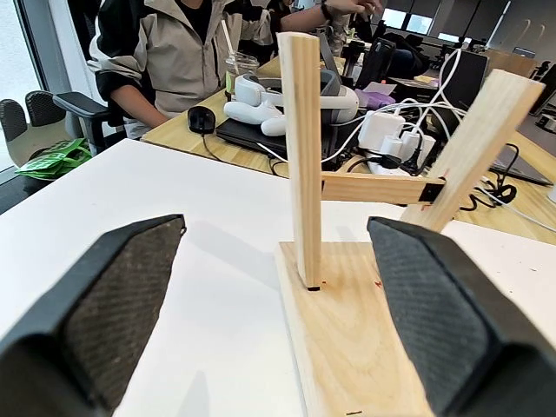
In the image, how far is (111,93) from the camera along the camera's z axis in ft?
2.718

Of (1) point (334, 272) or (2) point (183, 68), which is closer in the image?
(1) point (334, 272)

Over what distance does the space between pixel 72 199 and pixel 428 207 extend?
41.6 cm

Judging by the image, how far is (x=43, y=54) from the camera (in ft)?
3.957

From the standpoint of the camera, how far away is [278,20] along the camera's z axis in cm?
104.6

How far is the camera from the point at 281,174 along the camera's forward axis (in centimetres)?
49.6

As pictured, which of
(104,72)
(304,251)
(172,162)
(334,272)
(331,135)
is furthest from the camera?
(104,72)

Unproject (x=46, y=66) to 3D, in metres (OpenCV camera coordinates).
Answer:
(-1.100, -0.711, 1.240)

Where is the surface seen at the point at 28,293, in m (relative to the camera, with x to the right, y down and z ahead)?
(-0.222, 0.070, 0.234)

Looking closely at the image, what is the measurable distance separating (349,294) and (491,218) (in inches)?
16.02

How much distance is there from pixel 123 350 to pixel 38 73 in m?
1.768

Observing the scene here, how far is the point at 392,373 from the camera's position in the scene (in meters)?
0.221

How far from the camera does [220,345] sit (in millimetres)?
229

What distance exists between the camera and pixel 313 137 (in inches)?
7.45

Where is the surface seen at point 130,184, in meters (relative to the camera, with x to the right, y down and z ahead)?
(-0.208, -0.044, 0.378)

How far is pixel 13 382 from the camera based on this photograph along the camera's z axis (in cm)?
4.1

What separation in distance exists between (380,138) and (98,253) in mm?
589

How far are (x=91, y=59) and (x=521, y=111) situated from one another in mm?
1052

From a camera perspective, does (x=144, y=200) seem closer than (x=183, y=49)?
Yes

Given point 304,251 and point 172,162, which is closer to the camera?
point 304,251

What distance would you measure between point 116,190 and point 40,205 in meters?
0.083

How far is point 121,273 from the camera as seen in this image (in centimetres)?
6.2

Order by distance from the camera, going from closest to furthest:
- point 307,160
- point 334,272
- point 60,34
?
point 307,160
point 334,272
point 60,34
